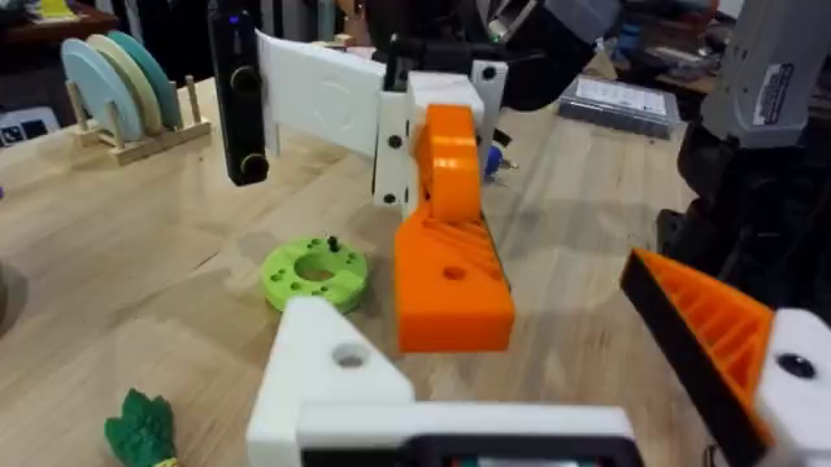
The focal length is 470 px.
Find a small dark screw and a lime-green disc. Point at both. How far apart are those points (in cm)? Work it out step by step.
Small dark screw: at (795, 363), depth ≈ 14.1 cm
Lime-green disc: at (316, 267), depth ≈ 41.4 cm
Difference across the image ≈ 19.9 cm
Depth difference = 41.4 − 14.1 = 27.3 cm
Distance = √(difference across the image² + depth difference²) = √(19.9² + 27.3²) = 33.8 cm
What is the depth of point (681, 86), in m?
1.350
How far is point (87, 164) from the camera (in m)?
0.525
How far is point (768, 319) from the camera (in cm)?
15.4
